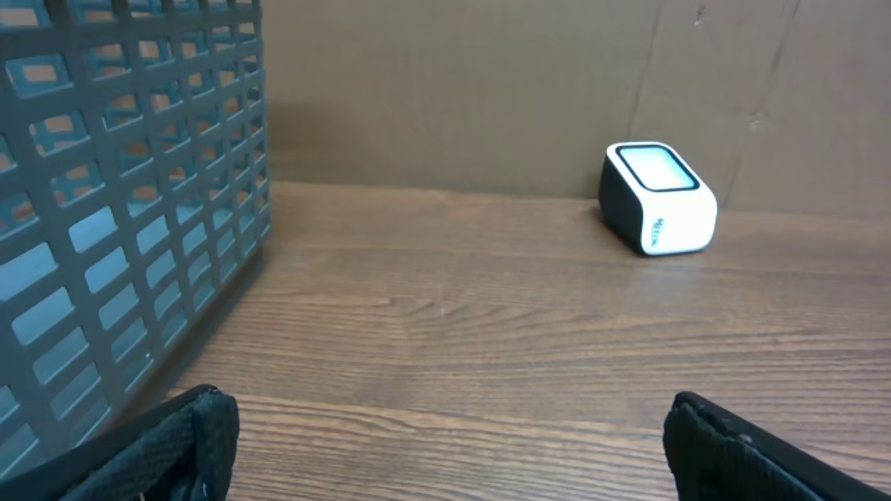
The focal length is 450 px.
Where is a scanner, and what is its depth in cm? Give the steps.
Pixel: (656, 198)
Endpoints: (599, 199), (716, 199)
Size in pixels = 716 − 599 = 117 px
Real size ≈ 12.2 cm
Depth = focal length × real size / size in pixels = 450 × 12.2 / 117 = 46.9 cm
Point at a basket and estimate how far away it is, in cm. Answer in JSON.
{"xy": [139, 209], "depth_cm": 24.9}
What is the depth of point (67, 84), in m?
0.187
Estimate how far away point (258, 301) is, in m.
0.401
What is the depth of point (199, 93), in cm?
28.5
